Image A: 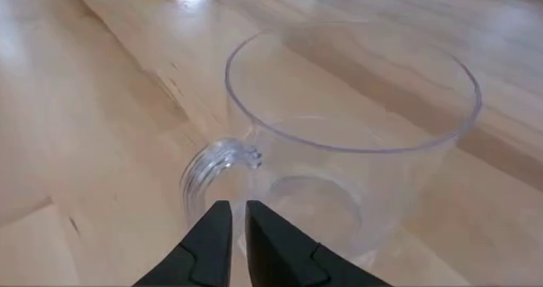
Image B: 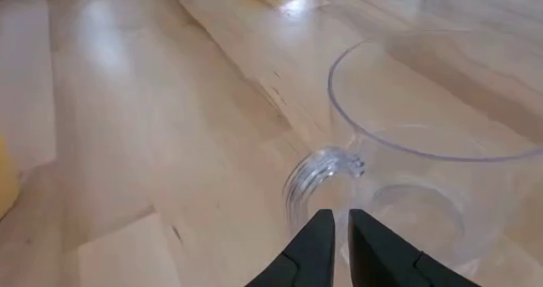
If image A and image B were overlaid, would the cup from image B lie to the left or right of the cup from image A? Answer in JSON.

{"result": "right"}

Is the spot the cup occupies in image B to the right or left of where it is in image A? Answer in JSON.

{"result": "right"}

